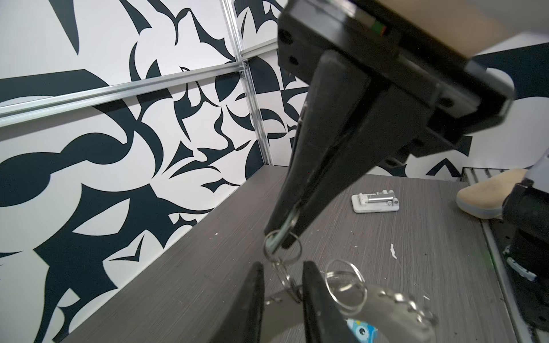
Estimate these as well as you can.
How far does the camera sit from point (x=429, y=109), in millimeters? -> Its depth is about 73 mm.
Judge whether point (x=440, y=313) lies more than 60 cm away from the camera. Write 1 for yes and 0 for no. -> 0
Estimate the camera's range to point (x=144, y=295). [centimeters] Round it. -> Somewhere near 44 cm.
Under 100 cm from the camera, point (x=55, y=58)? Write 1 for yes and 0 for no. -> 1
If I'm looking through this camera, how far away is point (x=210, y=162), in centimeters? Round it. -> Approximately 71 cm.
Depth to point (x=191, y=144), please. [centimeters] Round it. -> Roughly 65 cm from the viewpoint.
